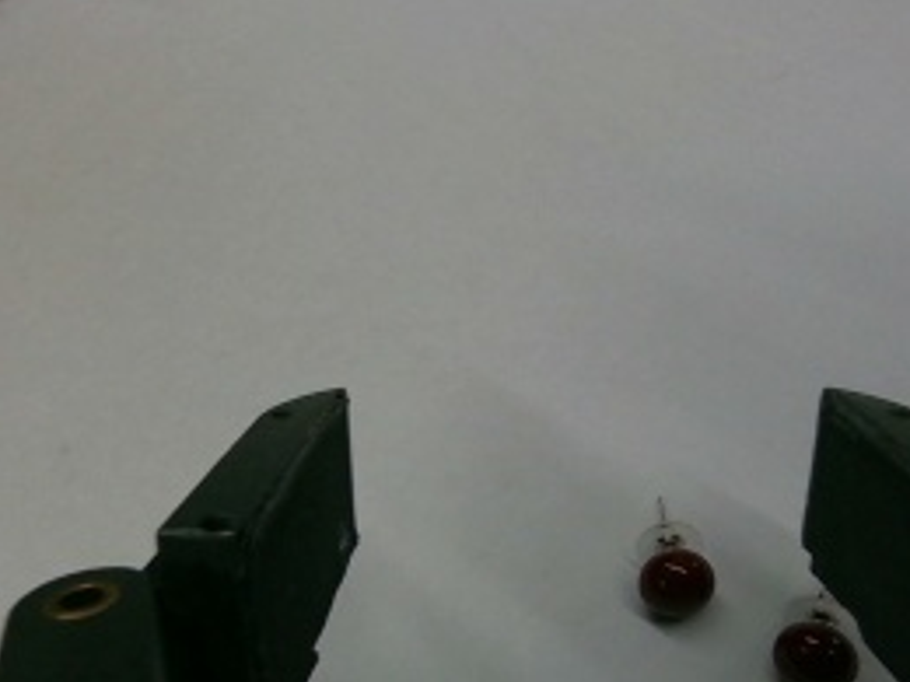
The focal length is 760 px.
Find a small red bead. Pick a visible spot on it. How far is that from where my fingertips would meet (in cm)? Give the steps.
Where the fingertips would meet: pixel (573, 432), depth ≈ 11.2 cm
Small red bead: pixel (677, 578), depth ≈ 11.6 cm
Ahead = object depth - fingertip depth = 11.6 - 11.2 = 0.4 cm
Right of the fingertips ≈ 1.6 cm
Down from the fingertips ≈ 2.3 cm
Distance = √(ahead² + right² + down²) = √(0.4² + 1.6² + 2.3²) = 2.8 cm
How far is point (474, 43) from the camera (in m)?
0.204
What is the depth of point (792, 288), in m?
0.148
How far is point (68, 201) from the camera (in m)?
0.195
